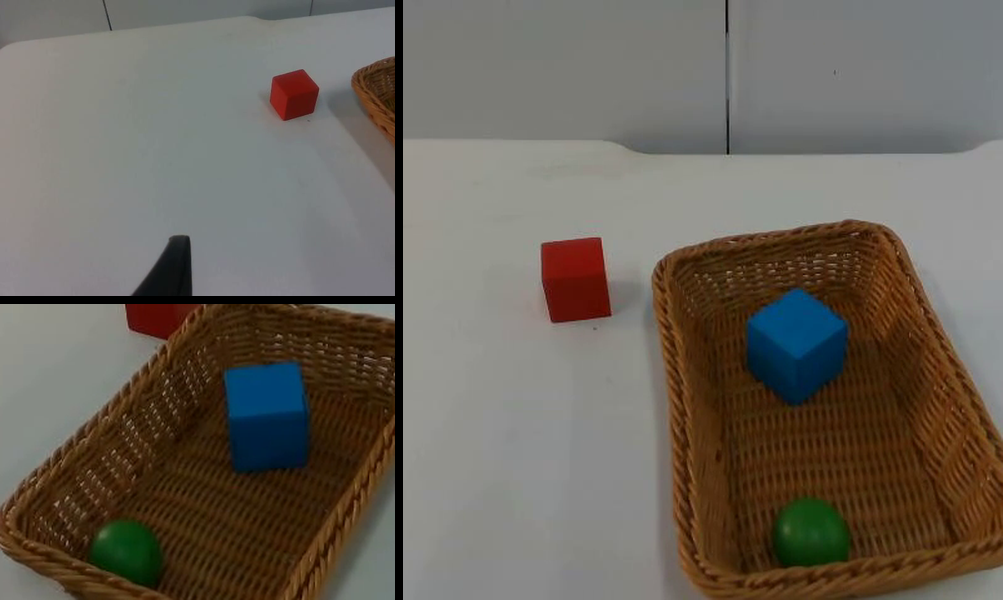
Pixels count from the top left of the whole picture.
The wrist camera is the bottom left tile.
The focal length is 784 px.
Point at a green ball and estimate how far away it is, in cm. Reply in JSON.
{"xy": [127, 551], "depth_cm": 44.5}
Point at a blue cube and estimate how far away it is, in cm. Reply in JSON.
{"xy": [266, 415], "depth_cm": 49.8}
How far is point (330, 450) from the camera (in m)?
0.548
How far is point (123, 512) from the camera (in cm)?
52.0
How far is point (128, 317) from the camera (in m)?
0.665
